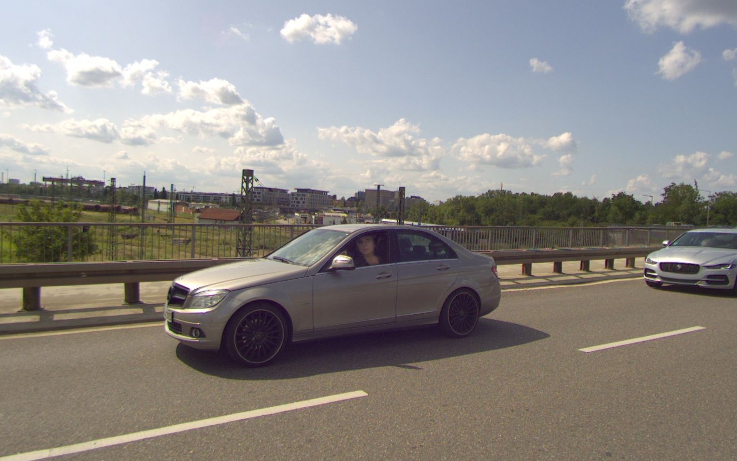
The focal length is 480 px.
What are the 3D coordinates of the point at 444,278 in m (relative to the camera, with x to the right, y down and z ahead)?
(0.96, 0.59, 6.13)

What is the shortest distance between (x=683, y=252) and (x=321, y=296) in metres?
10.0

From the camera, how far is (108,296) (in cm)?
741

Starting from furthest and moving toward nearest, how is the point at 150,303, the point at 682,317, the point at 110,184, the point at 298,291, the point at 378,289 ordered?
the point at 110,184 → the point at 682,317 → the point at 150,303 → the point at 378,289 → the point at 298,291

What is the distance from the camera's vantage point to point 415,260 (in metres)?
6.00

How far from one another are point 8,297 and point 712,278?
13453 millimetres

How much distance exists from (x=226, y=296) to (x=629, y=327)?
5.48 m

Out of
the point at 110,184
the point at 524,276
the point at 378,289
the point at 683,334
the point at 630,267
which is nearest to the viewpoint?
the point at 378,289

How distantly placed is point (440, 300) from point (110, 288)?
18.7ft

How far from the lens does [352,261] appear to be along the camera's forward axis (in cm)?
545

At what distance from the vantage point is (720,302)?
934 cm

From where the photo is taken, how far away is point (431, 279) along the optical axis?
5.95 metres

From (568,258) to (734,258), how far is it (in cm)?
499

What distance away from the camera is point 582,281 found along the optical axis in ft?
39.2

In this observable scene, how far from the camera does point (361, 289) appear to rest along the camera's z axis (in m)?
5.39

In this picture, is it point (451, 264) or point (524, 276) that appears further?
point (524, 276)

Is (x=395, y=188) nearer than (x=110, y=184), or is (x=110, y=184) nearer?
(x=395, y=188)

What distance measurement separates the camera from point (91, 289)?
7844 mm

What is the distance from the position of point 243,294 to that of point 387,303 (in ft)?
5.46

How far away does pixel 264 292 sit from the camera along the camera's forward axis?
4.83 meters

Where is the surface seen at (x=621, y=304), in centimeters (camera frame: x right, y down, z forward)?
(451, 126, 887)

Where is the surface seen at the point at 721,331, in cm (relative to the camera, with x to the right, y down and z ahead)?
(483, 132, 689)

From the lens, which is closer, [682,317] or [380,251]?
[380,251]
